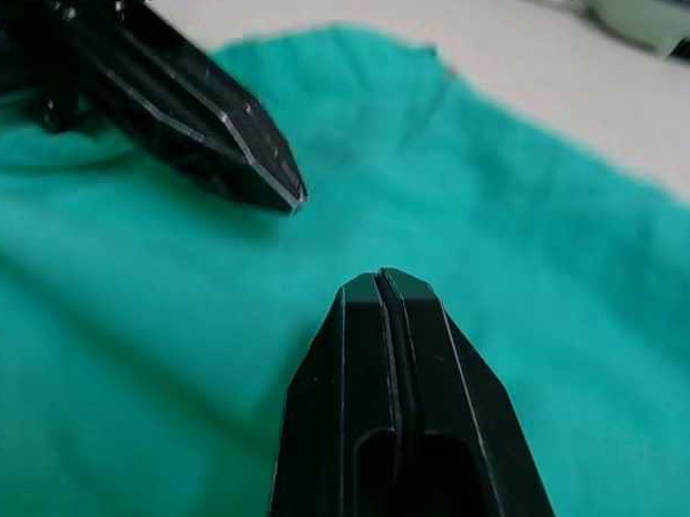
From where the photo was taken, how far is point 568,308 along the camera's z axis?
146 millimetres

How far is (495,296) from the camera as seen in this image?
0.471 ft

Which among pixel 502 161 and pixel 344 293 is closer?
pixel 344 293

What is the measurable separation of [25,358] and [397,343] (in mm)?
83

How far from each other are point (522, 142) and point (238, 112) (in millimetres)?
136

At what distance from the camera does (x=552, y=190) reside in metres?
0.183

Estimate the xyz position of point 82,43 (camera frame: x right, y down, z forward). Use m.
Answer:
(-0.073, -0.060, 0.124)

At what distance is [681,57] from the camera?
1.467ft

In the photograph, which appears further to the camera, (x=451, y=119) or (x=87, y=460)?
(x=451, y=119)

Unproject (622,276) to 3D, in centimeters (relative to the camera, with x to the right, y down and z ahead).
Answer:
(10.0, 0.6, 15.9)

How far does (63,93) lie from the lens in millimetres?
139

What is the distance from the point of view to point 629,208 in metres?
0.177

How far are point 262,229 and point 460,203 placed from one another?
80 millimetres

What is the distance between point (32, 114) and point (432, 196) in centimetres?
14.1

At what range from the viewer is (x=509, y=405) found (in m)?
0.064

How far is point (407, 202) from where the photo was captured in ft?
0.543

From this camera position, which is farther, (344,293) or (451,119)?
(451,119)

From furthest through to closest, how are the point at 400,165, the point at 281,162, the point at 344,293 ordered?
the point at 400,165
the point at 281,162
the point at 344,293

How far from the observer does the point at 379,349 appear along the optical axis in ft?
0.218

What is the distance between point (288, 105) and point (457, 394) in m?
0.166

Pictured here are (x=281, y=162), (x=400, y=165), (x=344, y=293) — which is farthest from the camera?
(x=400, y=165)

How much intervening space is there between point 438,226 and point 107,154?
0.114 meters

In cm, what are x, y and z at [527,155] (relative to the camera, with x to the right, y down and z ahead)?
(8.2, -4.6, 19.7)
